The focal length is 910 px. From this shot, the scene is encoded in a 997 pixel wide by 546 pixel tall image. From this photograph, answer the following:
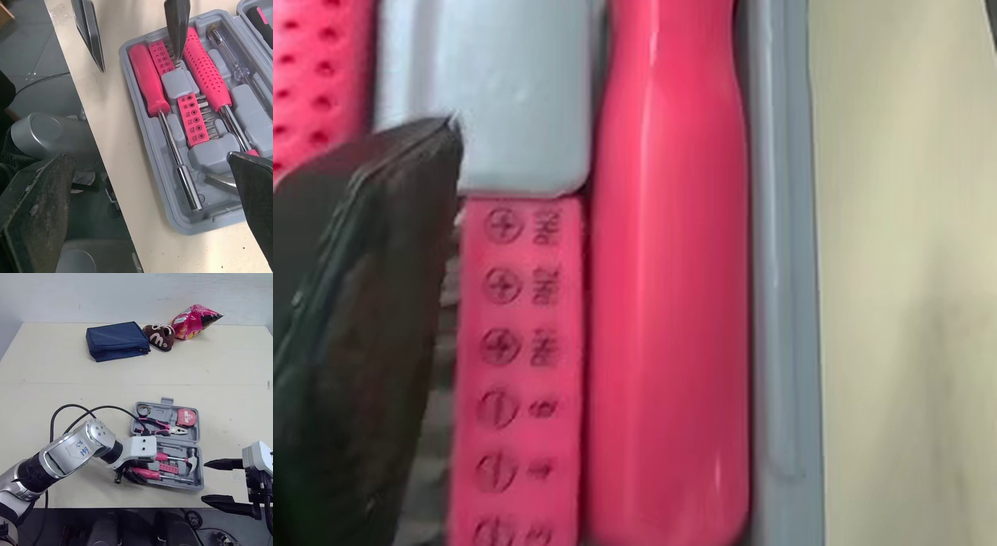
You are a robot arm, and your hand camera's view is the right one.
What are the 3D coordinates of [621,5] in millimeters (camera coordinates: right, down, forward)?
(-2, -36, 121)

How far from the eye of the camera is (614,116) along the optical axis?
4.60 inches

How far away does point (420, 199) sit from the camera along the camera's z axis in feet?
0.273

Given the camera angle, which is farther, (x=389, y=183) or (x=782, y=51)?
(x=782, y=51)

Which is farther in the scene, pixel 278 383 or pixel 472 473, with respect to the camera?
pixel 472 473

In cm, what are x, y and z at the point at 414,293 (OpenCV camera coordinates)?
(-2.0, 0.2, 8.3)

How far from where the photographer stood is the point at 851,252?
0.143 metres

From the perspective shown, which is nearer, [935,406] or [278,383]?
[278,383]

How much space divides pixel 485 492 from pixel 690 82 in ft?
0.183

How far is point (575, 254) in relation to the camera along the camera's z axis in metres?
0.114

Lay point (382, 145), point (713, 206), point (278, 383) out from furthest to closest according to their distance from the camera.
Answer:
point (713, 206) > point (382, 145) > point (278, 383)

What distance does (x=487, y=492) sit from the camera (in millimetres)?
107

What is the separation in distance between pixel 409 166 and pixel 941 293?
9.5cm

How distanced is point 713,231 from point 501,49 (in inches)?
1.40

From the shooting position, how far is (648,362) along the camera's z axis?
0.109 m

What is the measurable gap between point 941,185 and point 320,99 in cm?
9.7

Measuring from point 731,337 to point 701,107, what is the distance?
3.0 cm

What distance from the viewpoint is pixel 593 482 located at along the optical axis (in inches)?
4.32

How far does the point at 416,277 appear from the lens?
0.273 feet

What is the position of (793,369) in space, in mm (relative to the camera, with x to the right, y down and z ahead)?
(20, 12, 117)

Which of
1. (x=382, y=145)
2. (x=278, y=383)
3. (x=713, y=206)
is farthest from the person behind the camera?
(x=713, y=206)

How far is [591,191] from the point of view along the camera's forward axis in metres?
0.118
